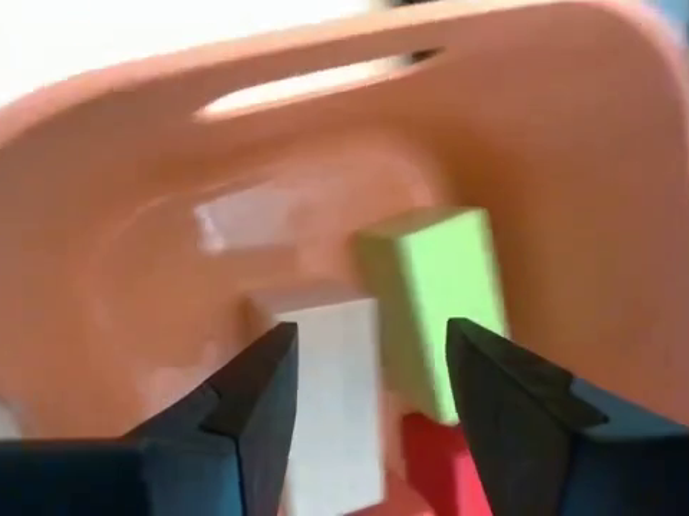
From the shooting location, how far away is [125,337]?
12.6 cm

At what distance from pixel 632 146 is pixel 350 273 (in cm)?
8.3

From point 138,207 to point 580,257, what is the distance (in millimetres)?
119

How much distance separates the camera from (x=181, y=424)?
0.060 metres

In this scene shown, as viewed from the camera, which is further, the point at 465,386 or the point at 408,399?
the point at 408,399

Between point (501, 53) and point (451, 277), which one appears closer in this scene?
point (501, 53)

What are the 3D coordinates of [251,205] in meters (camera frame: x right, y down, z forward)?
(-0.028, -0.015, 0.138)

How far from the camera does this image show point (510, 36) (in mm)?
87

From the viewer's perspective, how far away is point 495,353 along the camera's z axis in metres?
0.087

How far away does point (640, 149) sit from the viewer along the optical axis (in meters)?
0.106

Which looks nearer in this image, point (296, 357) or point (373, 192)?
point (296, 357)

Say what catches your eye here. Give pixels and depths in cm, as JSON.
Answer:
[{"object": "green block", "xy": [435, 310], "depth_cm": 13.3}, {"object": "red block", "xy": [442, 473], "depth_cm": 14.8}, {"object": "pale block", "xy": [327, 387], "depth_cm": 12.4}]

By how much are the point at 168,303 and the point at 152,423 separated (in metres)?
0.074

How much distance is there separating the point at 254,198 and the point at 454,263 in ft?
0.199

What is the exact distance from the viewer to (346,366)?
0.126m

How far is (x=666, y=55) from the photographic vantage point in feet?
0.300

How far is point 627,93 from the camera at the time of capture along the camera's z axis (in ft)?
0.325

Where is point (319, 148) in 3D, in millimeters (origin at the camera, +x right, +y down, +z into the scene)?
(-8, -33, 143)
